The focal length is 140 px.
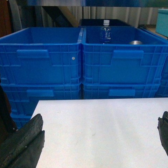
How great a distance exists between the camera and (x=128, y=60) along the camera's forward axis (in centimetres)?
49.2

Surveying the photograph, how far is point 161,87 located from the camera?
58.8cm

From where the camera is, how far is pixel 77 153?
35.0 cm

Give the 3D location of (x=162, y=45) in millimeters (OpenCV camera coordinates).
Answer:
(262, -128, 467)

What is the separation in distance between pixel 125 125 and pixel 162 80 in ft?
0.93

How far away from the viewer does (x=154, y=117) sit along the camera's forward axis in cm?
45.5

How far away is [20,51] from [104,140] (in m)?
0.38

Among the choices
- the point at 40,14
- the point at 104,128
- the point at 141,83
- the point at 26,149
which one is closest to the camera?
the point at 26,149

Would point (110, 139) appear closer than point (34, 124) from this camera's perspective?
No

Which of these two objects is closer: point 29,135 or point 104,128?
point 29,135

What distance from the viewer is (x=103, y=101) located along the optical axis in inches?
21.21

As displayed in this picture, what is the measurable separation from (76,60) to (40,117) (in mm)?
408

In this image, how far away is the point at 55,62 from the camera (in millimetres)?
492

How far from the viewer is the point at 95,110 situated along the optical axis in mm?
495

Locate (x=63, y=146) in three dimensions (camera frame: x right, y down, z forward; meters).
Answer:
(-0.054, 0.164, 0.368)

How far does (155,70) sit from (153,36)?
18.9 cm

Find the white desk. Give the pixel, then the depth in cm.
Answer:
(104,129), 41.5 cm

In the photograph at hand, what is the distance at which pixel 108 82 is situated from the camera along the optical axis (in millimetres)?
540
